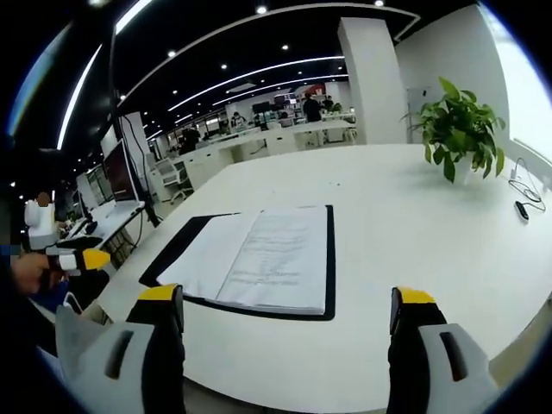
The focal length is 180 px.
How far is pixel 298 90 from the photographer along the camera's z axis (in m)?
5.362

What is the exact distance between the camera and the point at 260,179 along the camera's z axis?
0.798 metres

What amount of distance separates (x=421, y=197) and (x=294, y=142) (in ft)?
6.942

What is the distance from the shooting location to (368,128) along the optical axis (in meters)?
2.302

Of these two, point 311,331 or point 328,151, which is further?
point 328,151

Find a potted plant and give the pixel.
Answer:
(457, 129)

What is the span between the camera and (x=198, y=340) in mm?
216

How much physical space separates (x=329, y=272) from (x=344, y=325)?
0.104 meters

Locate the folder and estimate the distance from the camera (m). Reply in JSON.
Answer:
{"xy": [260, 254], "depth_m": 0.361}

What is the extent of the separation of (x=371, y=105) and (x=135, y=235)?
3491 millimetres

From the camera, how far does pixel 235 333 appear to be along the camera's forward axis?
0.741ft

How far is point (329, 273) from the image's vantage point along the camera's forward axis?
0.960 feet

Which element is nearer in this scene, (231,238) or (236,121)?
(231,238)

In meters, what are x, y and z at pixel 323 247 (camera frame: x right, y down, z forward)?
(0.078, 0.069, 0.340)

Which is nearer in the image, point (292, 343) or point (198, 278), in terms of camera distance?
point (292, 343)

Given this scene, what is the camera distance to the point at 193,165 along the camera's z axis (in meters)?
2.622

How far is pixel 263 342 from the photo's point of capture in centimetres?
20.8

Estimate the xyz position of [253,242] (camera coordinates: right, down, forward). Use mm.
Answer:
(-67, 69, 399)

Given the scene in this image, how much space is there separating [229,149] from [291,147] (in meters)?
1.165
